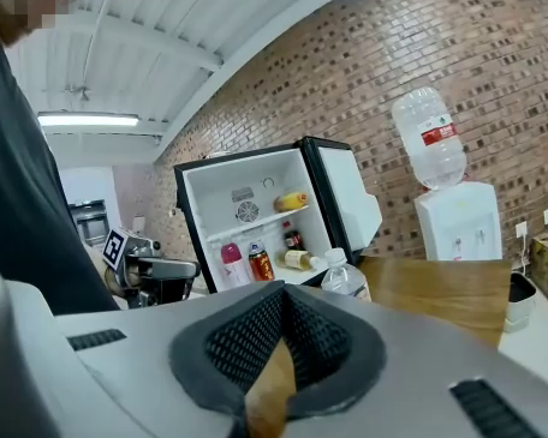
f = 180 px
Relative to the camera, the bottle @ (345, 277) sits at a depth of 27.4 centimeters.
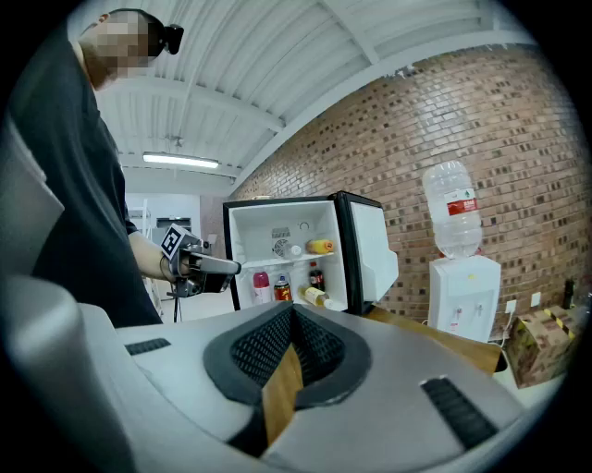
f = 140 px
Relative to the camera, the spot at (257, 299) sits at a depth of 53.6 centimeters.
